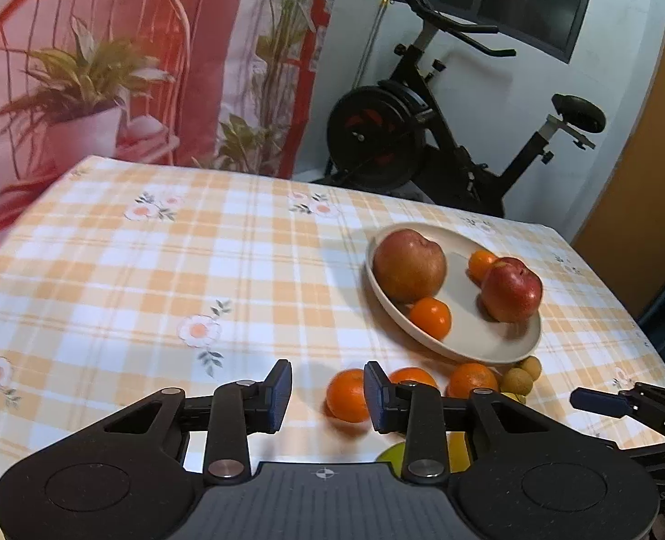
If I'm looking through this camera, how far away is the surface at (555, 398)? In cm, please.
25.6 centimeters
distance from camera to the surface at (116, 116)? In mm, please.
434 millimeters
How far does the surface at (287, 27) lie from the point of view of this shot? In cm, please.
67.7 centimeters
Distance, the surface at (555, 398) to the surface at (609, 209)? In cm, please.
73.3 centimeters
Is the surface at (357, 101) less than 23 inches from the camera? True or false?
False
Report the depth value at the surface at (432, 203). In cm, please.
149.0 centimeters
